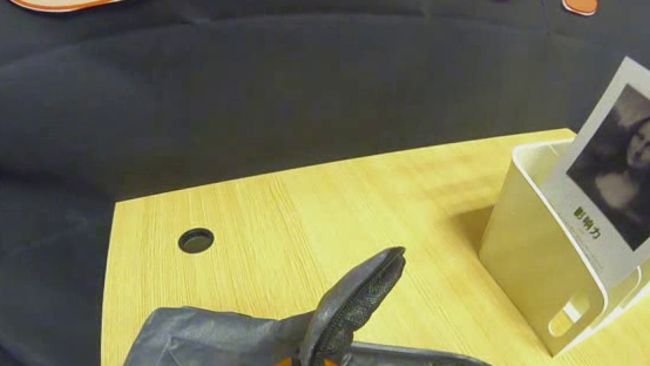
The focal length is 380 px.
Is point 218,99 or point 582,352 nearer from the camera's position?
point 582,352

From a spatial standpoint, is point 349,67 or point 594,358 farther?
point 349,67

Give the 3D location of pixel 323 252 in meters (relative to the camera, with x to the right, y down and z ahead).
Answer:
(-0.002, 0.116, 0.544)

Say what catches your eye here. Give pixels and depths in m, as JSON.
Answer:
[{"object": "grey schoolbag", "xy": [185, 361], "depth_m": 0.337}, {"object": "white bookshelf", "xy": [537, 244], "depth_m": 0.416}]

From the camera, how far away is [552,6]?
58.7 centimetres

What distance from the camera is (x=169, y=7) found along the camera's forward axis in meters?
0.42

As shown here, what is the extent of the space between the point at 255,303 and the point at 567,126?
94.4cm

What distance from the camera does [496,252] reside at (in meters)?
0.50

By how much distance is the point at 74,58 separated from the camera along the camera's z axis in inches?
16.37

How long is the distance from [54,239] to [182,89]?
41.2 centimetres

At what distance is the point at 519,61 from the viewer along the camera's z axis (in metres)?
0.68

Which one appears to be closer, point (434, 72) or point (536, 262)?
point (536, 262)

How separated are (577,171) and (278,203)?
46.4cm

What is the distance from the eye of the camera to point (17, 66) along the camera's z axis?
1.246 ft

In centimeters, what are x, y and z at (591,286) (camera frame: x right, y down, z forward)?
(30.0, 12.1, 32.6)

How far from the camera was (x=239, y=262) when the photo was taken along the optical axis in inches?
20.56

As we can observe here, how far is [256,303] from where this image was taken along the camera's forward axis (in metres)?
0.46

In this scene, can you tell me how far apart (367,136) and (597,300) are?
0.51 metres
